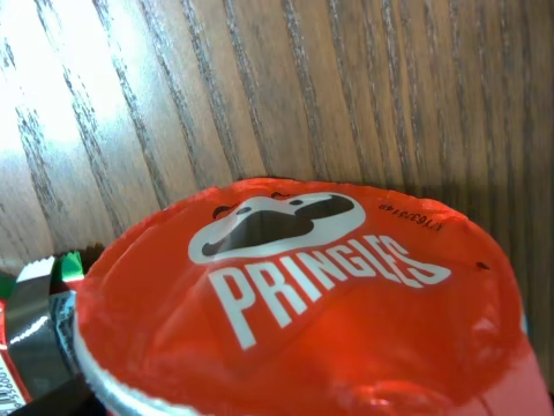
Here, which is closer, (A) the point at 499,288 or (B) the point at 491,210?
(A) the point at 499,288

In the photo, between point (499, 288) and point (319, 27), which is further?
point (319, 27)

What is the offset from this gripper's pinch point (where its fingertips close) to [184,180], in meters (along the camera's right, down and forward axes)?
(-0.029, -0.041, 0.005)

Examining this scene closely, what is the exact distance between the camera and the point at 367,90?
0.09 meters

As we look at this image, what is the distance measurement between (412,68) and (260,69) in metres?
0.04

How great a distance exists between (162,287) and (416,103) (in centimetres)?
7.0

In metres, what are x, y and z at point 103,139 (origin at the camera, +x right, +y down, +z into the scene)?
(-0.044, -0.017, 0.097)

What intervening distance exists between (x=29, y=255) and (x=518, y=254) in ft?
0.46

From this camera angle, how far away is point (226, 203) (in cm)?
8.7

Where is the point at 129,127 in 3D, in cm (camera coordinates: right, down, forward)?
(-3.6, -2.0, 9.6)

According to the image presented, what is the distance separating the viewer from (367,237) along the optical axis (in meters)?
0.07

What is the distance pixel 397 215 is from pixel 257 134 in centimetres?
4.0

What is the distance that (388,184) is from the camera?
9.7 centimetres

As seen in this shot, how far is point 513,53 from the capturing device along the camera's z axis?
0.08 meters

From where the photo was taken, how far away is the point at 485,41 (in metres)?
0.08

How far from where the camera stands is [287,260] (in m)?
0.07

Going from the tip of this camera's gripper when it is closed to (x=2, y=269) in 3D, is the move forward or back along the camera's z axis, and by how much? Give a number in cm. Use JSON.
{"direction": "forward", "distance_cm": 1.8}

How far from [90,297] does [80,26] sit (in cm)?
6.2

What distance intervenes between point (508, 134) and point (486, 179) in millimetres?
12

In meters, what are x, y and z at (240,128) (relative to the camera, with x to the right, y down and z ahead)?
(-0.009, -0.020, 0.094)

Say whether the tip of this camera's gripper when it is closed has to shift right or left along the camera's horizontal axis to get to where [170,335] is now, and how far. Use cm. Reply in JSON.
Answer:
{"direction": "left", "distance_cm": 2.0}

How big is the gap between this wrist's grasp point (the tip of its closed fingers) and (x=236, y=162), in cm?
4.8

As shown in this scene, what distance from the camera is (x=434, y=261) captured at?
0.07 metres

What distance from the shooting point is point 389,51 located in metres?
0.09

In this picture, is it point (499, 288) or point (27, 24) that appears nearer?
point (499, 288)
